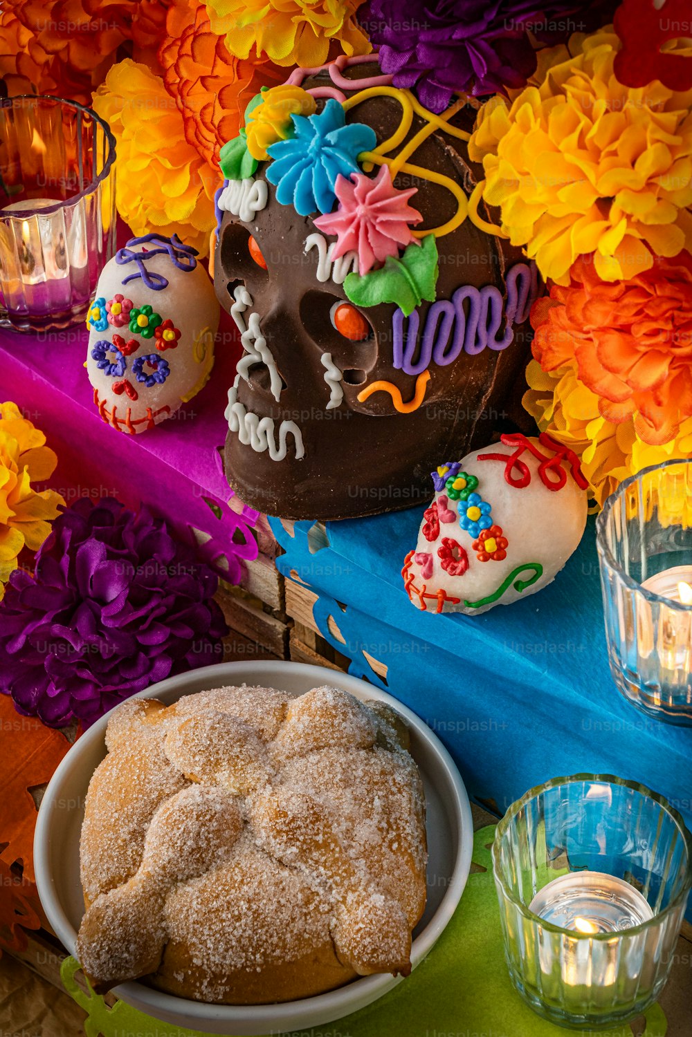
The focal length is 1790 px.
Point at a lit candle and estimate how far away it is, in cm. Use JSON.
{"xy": [592, 903], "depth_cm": 59.1}
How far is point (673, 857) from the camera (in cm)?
57.0
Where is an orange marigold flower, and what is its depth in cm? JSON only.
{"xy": [156, 157], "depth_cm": 68.4}
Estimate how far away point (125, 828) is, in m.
0.575
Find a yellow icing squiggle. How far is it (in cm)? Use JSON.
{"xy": [414, 146], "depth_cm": 55.8}
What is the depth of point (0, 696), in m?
0.685
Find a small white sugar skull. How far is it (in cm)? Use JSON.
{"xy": [151, 333], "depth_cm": 66.4}
